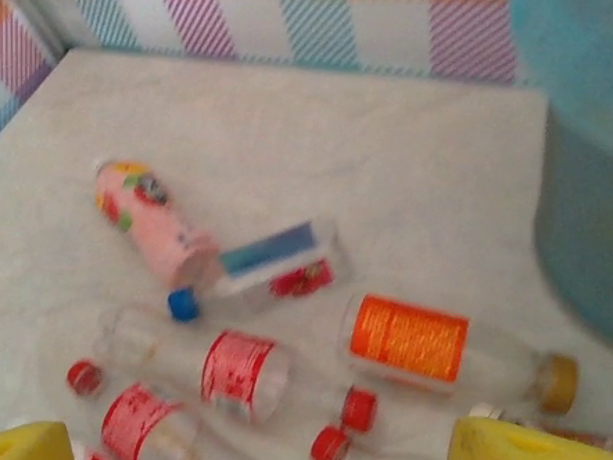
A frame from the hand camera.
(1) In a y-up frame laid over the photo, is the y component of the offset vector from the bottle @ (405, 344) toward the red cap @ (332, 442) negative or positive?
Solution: negative
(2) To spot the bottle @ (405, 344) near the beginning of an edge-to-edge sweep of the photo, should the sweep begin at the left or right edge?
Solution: right
